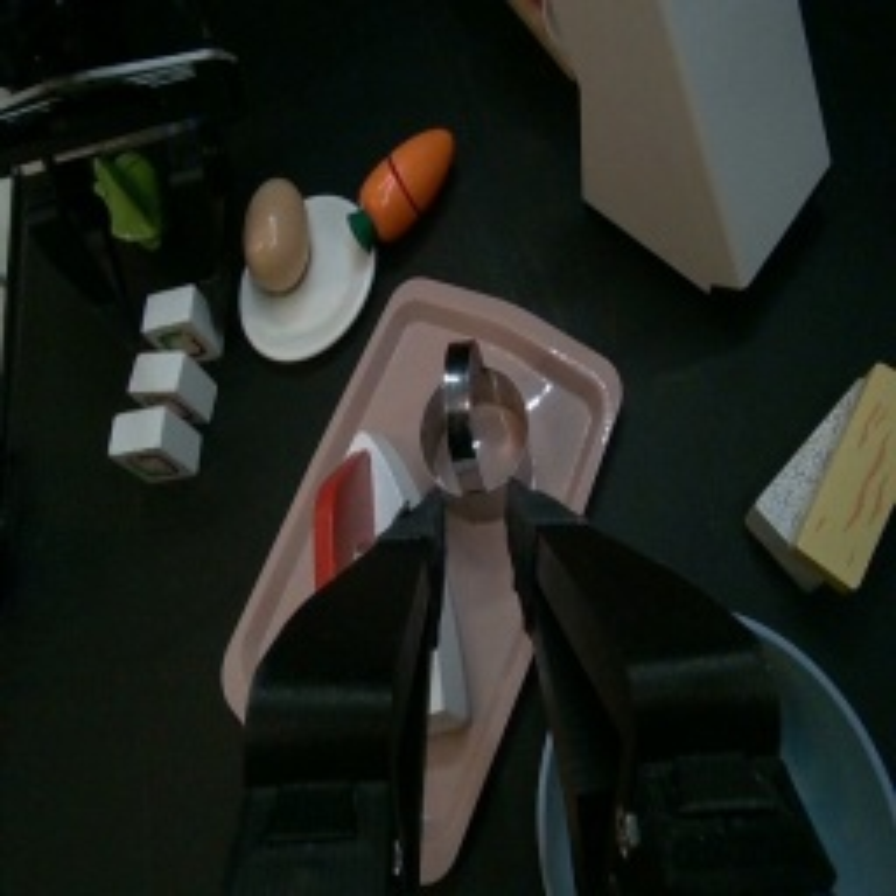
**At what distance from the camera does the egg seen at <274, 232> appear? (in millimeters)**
395 mm

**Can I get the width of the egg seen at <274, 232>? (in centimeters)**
4.8 cm

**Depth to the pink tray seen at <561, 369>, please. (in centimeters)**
31.9 cm

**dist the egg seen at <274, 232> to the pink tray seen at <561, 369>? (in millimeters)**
221 mm

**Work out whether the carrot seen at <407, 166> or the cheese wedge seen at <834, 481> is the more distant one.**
The carrot

